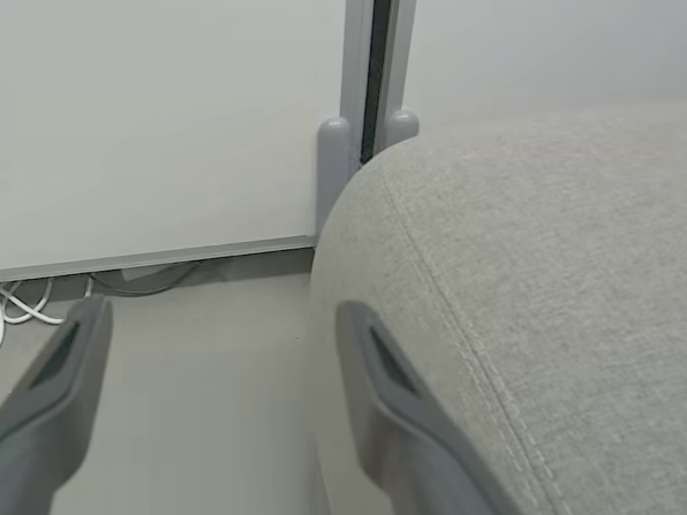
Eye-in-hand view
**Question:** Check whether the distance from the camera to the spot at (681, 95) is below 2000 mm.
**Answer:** Yes.

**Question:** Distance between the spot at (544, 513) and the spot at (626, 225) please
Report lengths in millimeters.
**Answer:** 149

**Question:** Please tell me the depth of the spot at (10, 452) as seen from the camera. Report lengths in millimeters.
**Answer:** 64

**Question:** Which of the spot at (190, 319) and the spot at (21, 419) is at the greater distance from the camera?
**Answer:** spot at (190, 319)

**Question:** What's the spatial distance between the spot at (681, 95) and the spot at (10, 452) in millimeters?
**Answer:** 875

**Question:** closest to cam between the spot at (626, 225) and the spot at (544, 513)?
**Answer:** spot at (544, 513)

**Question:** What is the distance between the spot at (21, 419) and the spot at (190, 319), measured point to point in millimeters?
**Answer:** 688

